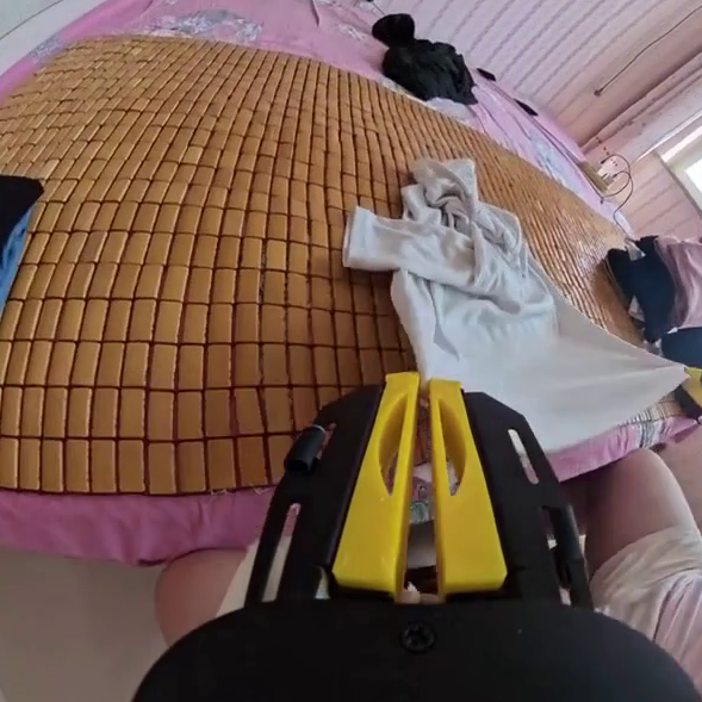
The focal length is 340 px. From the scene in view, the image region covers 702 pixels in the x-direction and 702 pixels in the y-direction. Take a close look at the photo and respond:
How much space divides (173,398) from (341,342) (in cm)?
19.2

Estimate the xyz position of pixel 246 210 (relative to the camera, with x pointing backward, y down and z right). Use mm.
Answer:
(-433, -187, -147)

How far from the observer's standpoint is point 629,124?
1614 mm

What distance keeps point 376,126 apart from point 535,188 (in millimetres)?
595

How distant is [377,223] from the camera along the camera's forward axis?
1.529ft

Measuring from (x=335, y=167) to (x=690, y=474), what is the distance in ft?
8.802

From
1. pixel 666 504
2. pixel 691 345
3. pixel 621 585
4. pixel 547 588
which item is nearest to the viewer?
pixel 547 588

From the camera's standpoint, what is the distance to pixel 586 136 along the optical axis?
78.35 inches

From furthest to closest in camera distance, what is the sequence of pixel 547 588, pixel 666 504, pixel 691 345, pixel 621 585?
pixel 691 345, pixel 666 504, pixel 621 585, pixel 547 588

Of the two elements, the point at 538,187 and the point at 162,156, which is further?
the point at 538,187

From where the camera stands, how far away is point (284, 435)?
0.324 meters

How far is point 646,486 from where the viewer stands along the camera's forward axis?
1.499 feet

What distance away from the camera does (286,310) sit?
0.386 metres

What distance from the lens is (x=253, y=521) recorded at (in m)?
0.294

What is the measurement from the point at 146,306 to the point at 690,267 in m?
1.275

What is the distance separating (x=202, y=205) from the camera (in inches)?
16.05

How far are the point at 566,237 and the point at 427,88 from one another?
25.39 inches

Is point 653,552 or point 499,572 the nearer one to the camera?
point 499,572

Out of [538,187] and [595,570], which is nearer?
[595,570]

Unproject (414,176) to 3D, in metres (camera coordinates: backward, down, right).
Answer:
(-0.597, -0.336, 0.107)

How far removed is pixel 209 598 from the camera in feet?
0.802

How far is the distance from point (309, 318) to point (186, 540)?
267mm

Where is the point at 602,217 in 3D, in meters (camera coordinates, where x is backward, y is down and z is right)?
(-1.203, -0.658, 1.124)
